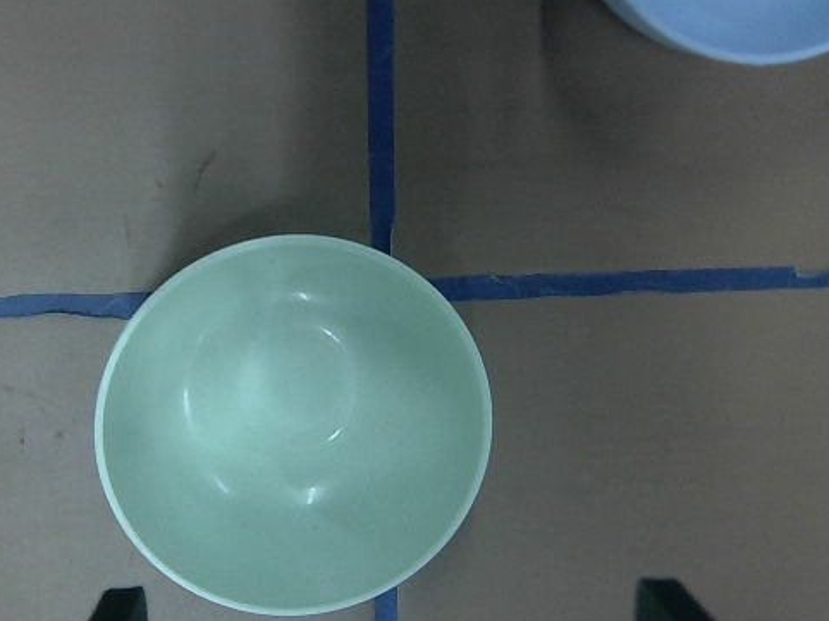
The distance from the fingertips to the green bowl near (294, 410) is 16.4 cm.
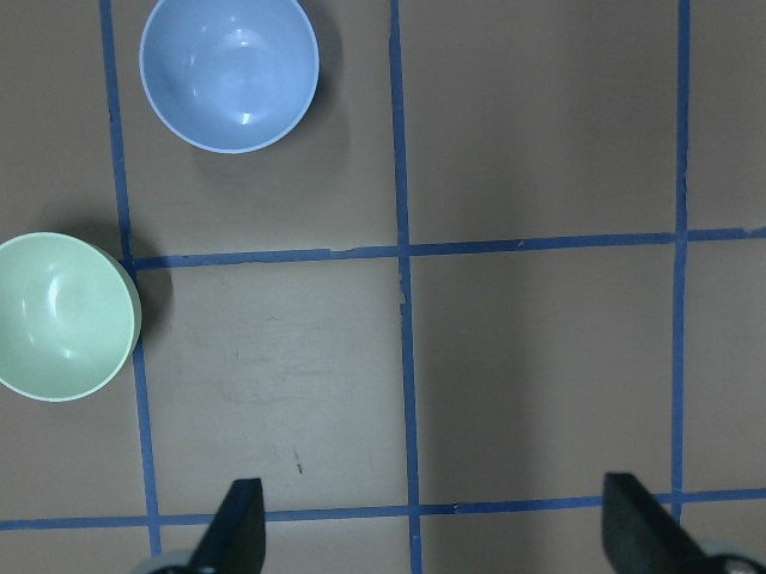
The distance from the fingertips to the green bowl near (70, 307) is 43.7 cm.
